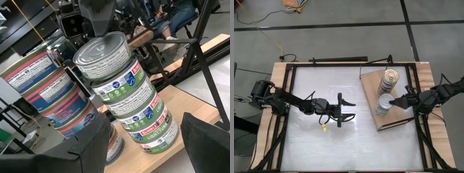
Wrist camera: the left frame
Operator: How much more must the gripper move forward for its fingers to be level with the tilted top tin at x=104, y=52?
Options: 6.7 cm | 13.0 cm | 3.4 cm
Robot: 13.0 cm
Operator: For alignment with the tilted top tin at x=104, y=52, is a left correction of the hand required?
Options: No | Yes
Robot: Yes
